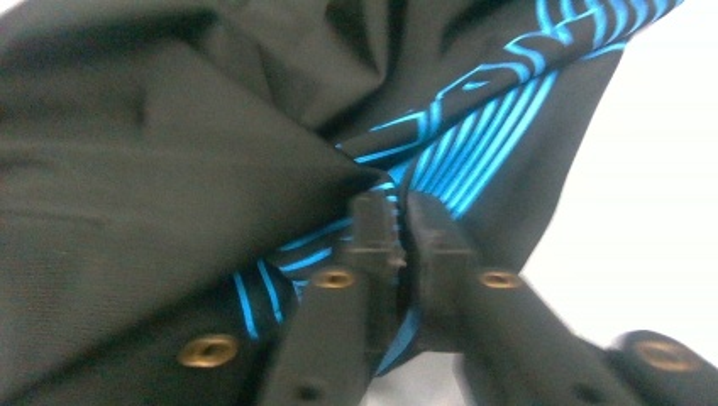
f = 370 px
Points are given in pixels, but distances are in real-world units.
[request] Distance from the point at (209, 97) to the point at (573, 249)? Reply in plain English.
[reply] It comes to 12.9 centimeters.
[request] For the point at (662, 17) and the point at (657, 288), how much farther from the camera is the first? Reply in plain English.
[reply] 2.5 centimeters more distance.
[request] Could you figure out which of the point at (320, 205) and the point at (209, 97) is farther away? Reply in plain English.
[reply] the point at (209, 97)
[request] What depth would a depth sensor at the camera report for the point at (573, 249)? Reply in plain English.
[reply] Somewhere near 10.9 centimeters.
